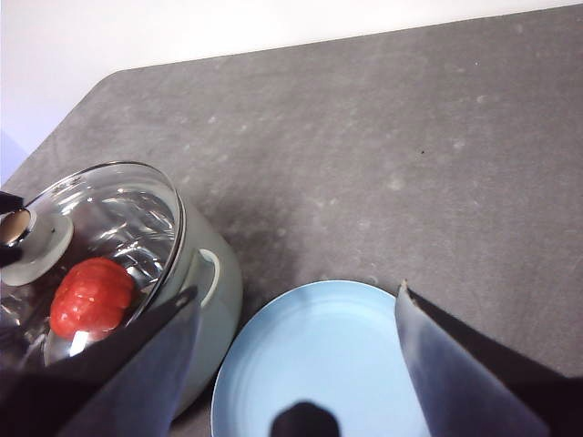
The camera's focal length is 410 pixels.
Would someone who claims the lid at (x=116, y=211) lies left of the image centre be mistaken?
no

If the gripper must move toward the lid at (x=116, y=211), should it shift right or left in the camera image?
left

